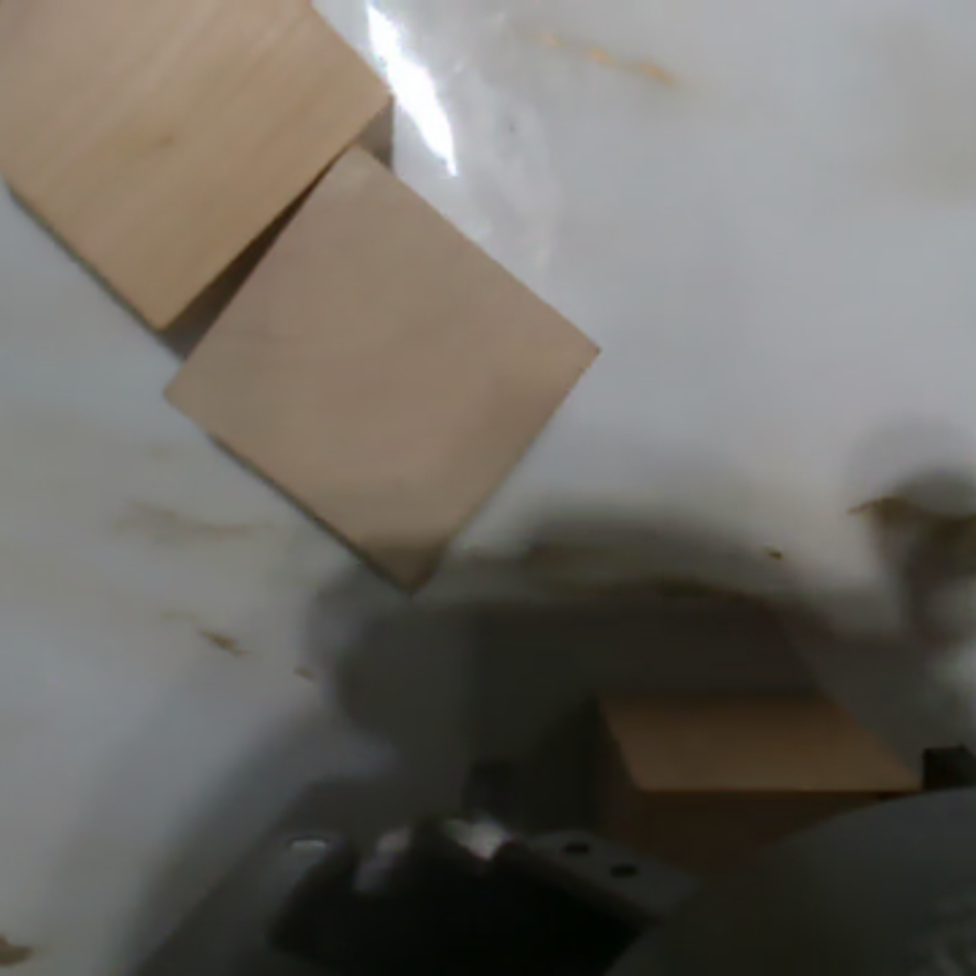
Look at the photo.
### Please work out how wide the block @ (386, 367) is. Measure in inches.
1.9 in

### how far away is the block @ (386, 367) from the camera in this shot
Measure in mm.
186 mm

